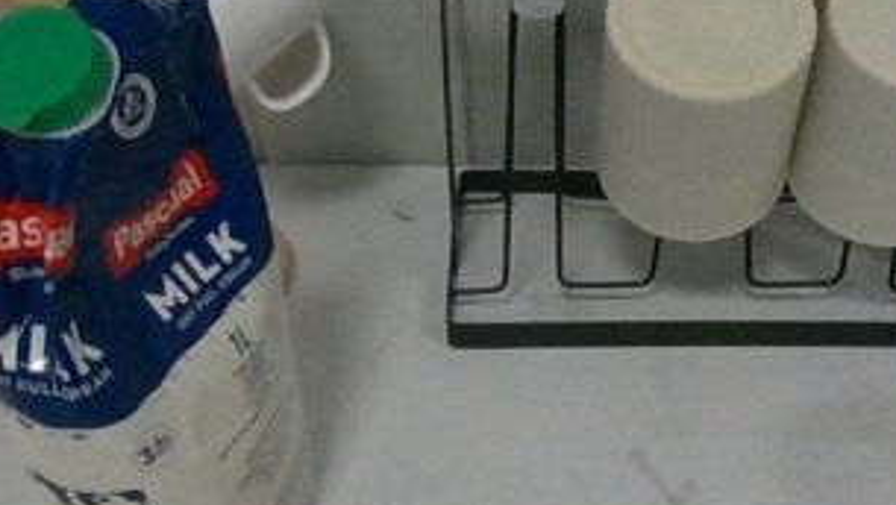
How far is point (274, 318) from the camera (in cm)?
39.2
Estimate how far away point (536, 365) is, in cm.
52.5
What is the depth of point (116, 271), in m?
0.33
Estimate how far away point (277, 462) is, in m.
0.39
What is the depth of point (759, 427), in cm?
47.8
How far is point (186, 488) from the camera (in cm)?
34.1
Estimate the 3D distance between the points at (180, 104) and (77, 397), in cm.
9.0
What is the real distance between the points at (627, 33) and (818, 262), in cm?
18.2
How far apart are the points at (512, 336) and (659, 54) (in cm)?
17.6
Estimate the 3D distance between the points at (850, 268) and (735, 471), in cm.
13.1
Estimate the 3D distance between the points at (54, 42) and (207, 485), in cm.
13.9
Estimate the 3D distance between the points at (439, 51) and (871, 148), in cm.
20.6
